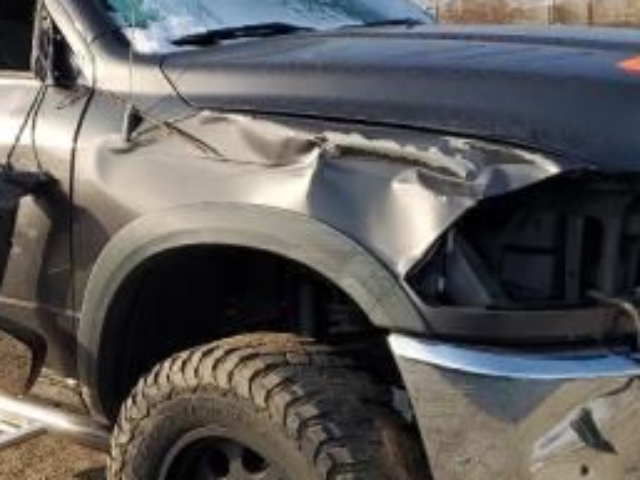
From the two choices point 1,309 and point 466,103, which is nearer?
point 466,103

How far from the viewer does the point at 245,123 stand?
311cm

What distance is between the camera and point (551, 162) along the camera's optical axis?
2.77 m

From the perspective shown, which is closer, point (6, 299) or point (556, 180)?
point (556, 180)

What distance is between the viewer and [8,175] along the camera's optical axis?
11.4 ft

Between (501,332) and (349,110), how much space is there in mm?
648

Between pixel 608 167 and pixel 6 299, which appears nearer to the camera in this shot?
pixel 608 167

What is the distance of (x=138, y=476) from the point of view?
3.23 meters

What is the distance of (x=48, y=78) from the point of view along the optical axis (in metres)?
3.53

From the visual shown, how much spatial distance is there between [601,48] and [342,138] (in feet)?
2.38

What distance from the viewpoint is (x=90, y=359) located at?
3.45m

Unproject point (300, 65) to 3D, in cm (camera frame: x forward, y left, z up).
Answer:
(320, 5, 44)

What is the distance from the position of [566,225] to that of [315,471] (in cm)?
80

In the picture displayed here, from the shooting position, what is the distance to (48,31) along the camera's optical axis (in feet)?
11.7

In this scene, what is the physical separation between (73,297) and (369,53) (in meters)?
1.06

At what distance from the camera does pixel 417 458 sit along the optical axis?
2966 mm

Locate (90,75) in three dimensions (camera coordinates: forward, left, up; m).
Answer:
(3.47, 0.64, 0.46)

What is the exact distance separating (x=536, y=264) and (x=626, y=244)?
199 millimetres

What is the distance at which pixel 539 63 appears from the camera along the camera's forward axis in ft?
9.90

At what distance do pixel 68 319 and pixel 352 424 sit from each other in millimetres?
987

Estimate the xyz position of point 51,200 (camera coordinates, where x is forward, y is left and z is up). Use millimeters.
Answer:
(3464, 755, 113)
